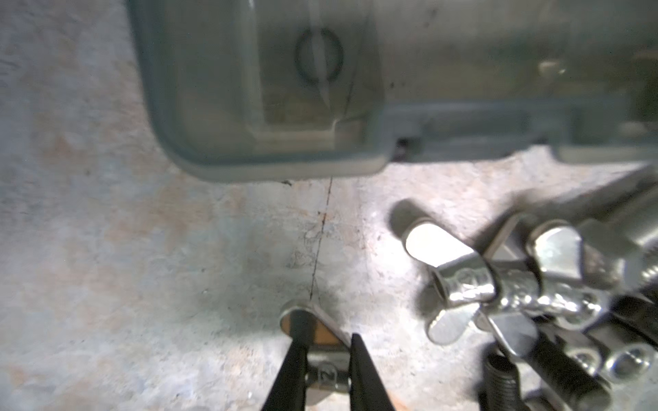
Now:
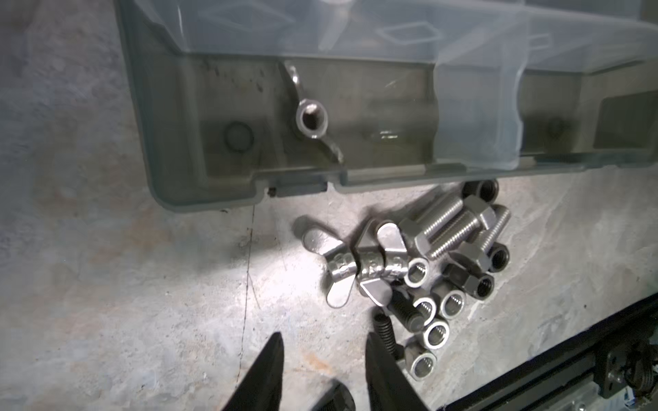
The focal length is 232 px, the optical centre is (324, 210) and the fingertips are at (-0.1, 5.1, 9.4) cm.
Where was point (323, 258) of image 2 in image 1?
[427, 268]
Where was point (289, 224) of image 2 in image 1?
[381, 211]
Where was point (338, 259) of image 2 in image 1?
[462, 278]
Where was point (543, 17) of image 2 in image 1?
out of view
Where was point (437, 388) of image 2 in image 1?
out of view
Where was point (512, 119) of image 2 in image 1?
out of view
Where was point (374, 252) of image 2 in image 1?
[521, 272]
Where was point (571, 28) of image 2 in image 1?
out of view
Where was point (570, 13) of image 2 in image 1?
out of view
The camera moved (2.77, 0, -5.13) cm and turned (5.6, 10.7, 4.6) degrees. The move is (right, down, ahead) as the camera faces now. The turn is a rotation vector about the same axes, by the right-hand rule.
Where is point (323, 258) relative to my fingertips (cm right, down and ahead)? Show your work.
Same point in image 1: (427, 268)
Lens distortion: small
Corrected for the turn = (427, 268) rotated by (-5.6, -10.7, -4.6) degrees = (386, 282)
Parallax in x = 386 - 323 = 63 px
Pixels from centre = 386 - 324 = 62 px
Depth = (focal length * move right - pixels from centre * move ahead) / parallax = (232 * 2.77 - 62 * (-5.13)) / 63 = (642.64 - (-318.06)) / 63 = 960.7 / 63 = 15.2 cm
Right of the camera: about -0.1 cm
Down from the camera: about 3.0 cm
From the fingertips = (right, down, depth) - fingertips = (-0.1, 3.0, 15.2) - (-0.1, 5.1, 9.4) = (0.0, -2.1, 5.8) cm
If I closed now, would that point be between the fingertips? no
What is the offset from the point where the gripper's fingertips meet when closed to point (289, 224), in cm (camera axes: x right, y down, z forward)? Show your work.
Same point in image 1: (381, 211)
Lens distortion: small
Corrected for the turn = (381, 211) rotated by (-5.6, -10.7, -4.6) degrees = (338, 231)
Parallax in x = 338 - 289 = 49 px
Pixels from centre = 338 - 324 = 14 px
Depth = (focal length * move right - pixels from centre * move ahead) / parallax = (232 * 2.77 - 14 * (-5.13)) / 49 = (642.64 - (-71.82)) / 49 = 714.46 / 49 = 14.6 cm
Right of the camera = (x - centre x) * depth / focal length = (289 - 324) * 14.6 / 232 = -2.2 cm
Down from the camera = (y - centre y) * depth / focal length = (224 - 210) * 14.6 / 232 = 0.9 cm
From the fingertips = (right, down, depth) - fingertips = (-2.2, 0.9, 14.6) - (-0.1, 5.1, 9.4) = (-2.1, -4.2, 5.2) cm
If I closed now, would that point be between the fingertips? no
